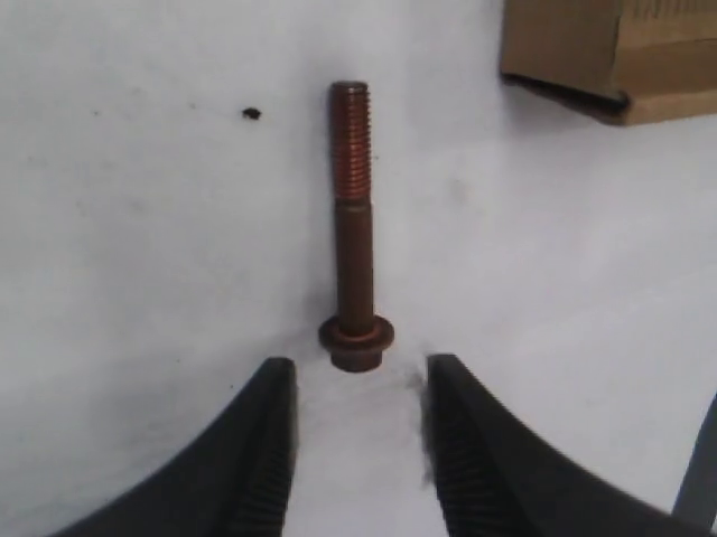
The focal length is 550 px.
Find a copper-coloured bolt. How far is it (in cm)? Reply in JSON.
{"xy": [355, 239], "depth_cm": 13.6}
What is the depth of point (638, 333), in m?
0.23
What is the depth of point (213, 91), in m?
0.12
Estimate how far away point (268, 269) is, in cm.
14.1
